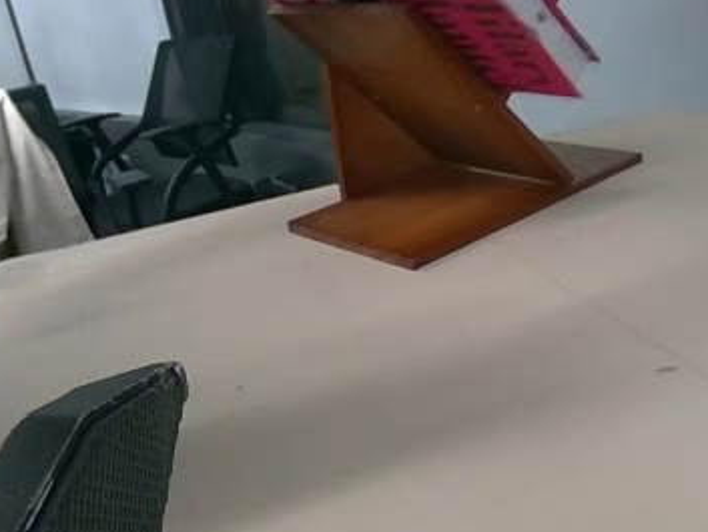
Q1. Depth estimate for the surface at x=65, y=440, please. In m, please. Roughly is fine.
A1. Roughly 0.07 metres from the viewpoint.

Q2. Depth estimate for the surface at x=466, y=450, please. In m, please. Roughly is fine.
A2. Roughly 0.36 metres from the viewpoint.

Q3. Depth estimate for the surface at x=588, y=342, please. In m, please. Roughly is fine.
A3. Roughly 0.43 metres from the viewpoint.

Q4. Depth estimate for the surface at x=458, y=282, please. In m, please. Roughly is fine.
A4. Roughly 0.54 metres from the viewpoint.

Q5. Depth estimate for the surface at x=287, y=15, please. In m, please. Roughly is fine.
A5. Roughly 0.63 metres from the viewpoint.

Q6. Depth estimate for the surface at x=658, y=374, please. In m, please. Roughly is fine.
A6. Roughly 0.39 metres from the viewpoint.

